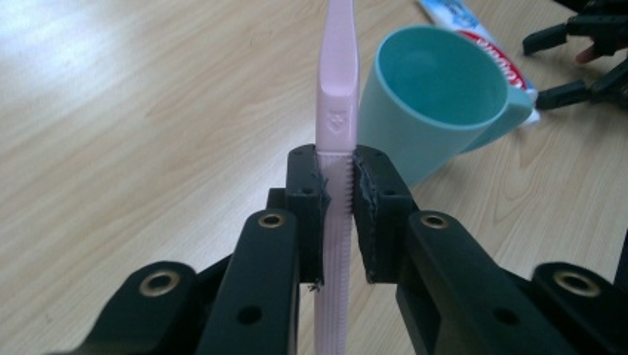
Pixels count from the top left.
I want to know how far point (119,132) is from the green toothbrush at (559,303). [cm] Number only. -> Not in view.
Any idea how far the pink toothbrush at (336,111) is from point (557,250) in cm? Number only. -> 28.0
